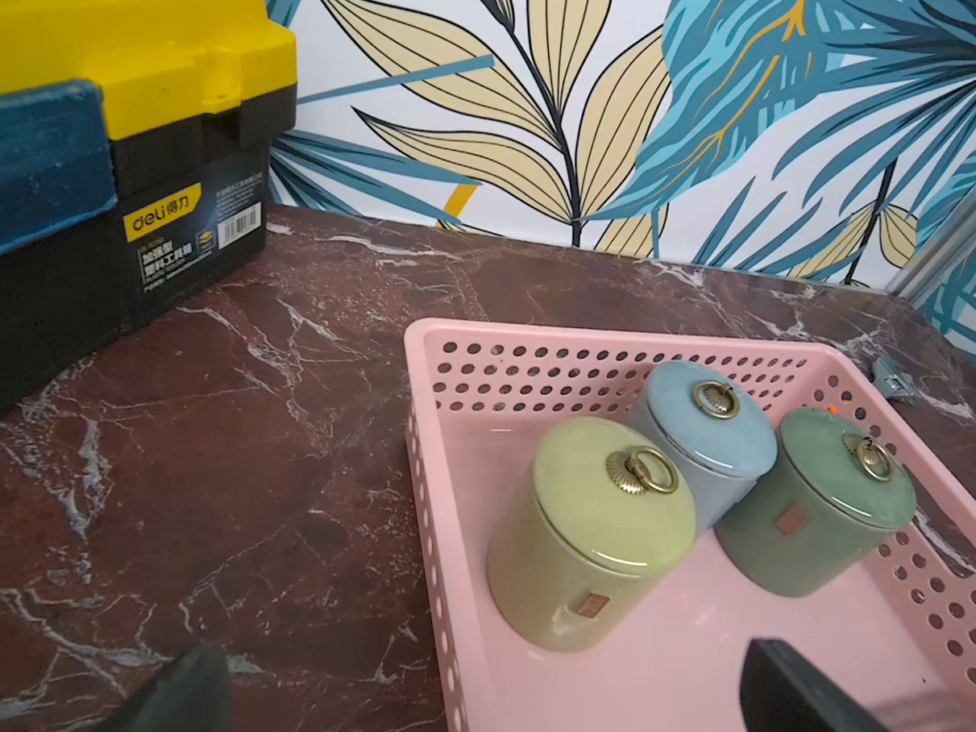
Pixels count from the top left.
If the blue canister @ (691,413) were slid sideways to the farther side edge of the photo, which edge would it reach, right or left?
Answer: left
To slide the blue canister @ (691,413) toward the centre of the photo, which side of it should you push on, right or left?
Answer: right
